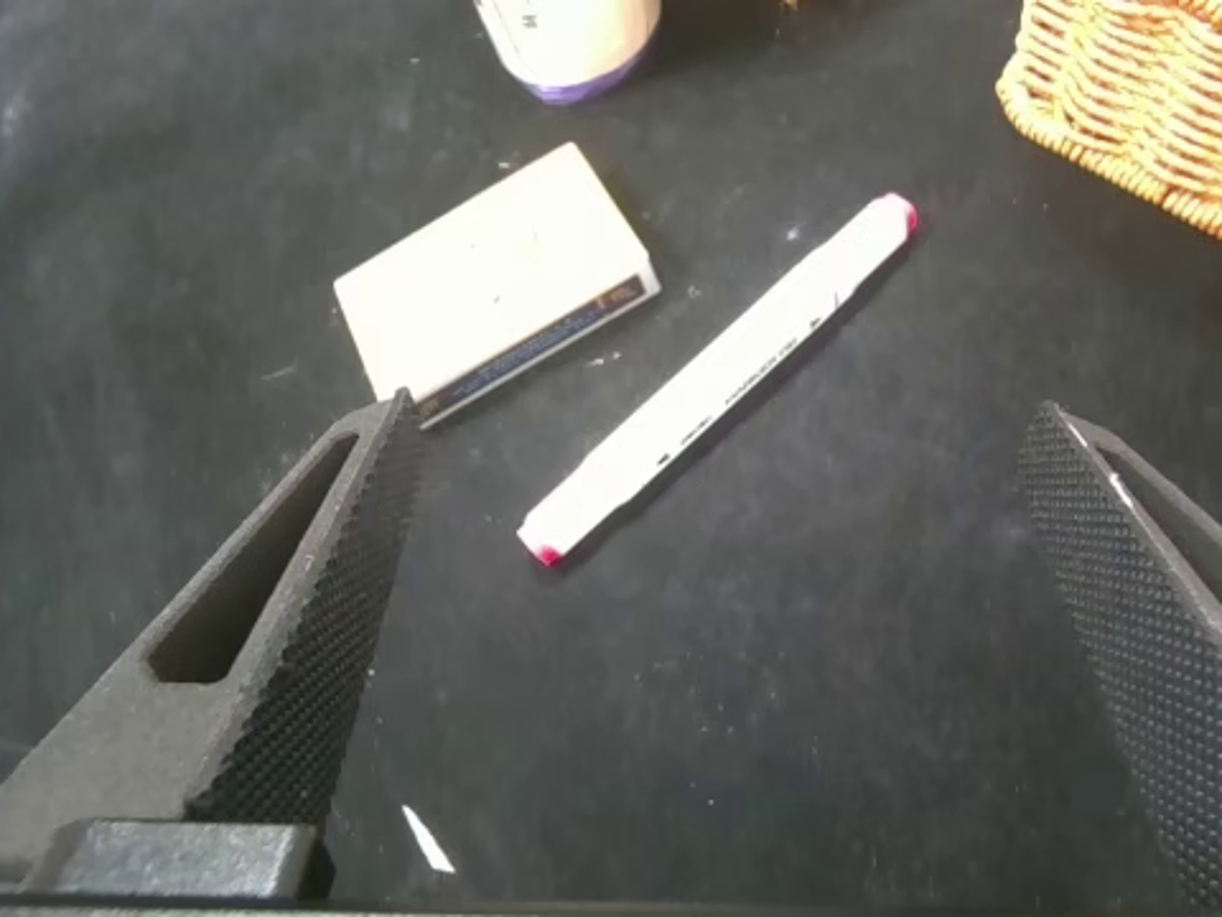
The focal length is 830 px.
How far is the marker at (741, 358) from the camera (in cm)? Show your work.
True size ≈ 15.0 cm
Endpoints: (530, 549), (912, 205)
Apparent size = √((912 − 530)² + (549 − 205)²) = 514 px
Depth = focal length × true size ÷ apparent size = 830 × 15.0 ÷ 514 = 24.2 cm
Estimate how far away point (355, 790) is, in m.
0.23
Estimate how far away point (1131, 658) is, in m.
0.09
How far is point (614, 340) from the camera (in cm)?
26.5
